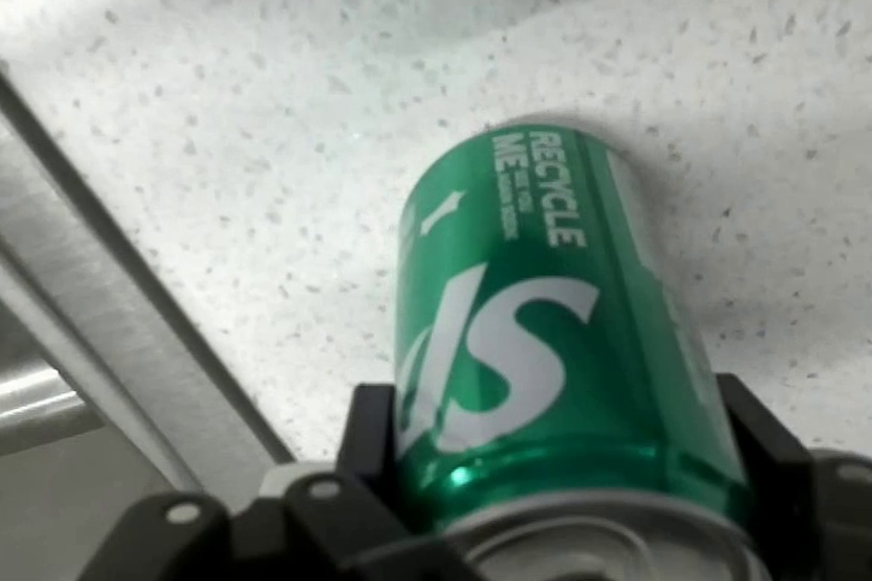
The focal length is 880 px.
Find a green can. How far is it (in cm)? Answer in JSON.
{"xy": [558, 413], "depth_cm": 12.9}
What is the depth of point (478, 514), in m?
0.126
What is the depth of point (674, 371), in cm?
14.0
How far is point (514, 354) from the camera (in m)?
0.140
